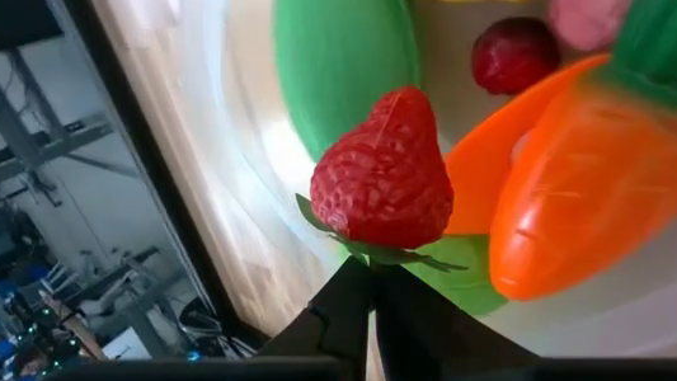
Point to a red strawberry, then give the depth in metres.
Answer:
(382, 187), 0.091 metres

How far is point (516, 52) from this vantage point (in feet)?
0.39

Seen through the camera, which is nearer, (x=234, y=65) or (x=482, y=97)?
(x=482, y=97)

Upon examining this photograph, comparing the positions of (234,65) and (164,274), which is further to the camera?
(164,274)

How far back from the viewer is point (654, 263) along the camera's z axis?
150 mm

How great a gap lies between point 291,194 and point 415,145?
19.3cm

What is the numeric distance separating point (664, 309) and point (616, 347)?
2.9cm

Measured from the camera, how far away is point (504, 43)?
0.12 meters

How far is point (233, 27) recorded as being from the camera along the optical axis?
241mm

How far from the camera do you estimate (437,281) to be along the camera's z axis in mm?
157

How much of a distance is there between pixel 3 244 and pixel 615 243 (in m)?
4.17

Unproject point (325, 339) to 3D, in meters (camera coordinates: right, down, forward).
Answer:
(-0.002, 0.023, 0.062)

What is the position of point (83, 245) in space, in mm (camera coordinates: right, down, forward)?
(-2157, 467, 3400)

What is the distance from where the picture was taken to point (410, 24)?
124mm

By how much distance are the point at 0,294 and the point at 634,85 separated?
4167 mm

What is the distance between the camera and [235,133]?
29.0 cm

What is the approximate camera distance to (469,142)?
0.13 m

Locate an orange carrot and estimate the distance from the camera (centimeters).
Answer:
(583,187), 10.9 centimeters

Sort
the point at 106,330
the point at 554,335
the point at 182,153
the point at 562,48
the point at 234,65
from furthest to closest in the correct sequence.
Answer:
the point at 106,330 > the point at 182,153 > the point at 234,65 > the point at 554,335 > the point at 562,48
